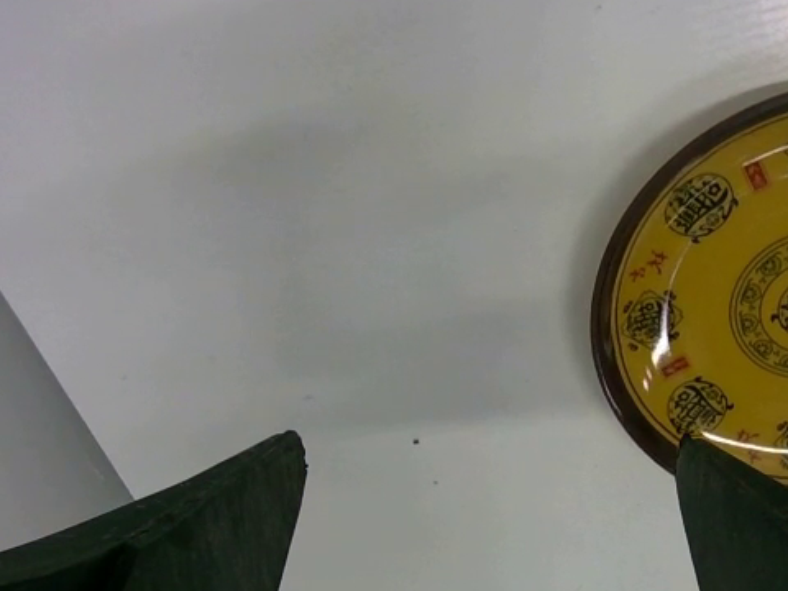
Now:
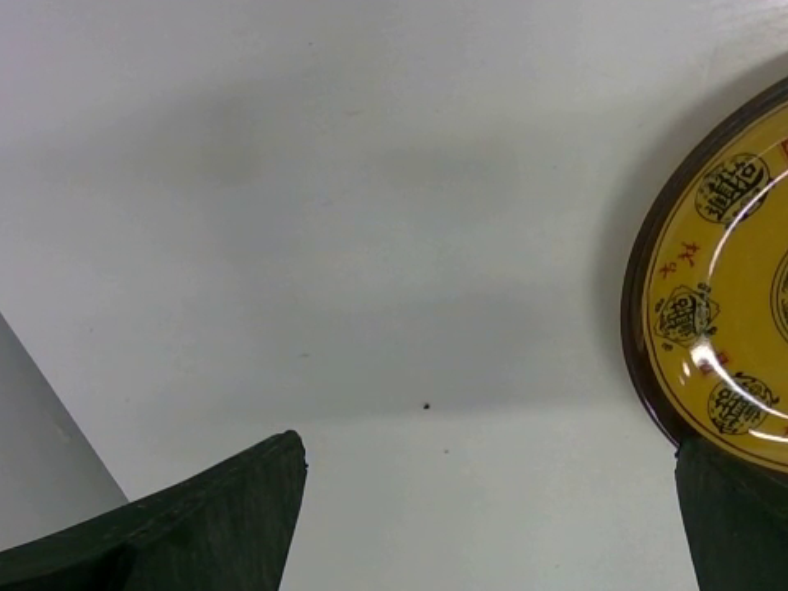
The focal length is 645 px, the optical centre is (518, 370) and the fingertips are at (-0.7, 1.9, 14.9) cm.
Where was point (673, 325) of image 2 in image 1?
[639, 327]
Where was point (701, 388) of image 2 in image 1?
[662, 389]
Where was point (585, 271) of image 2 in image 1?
[562, 287]
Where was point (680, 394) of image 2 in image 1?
[643, 395]
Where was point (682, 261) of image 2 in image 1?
[650, 268]
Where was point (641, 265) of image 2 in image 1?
[611, 269]
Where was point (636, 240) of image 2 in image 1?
[607, 246]
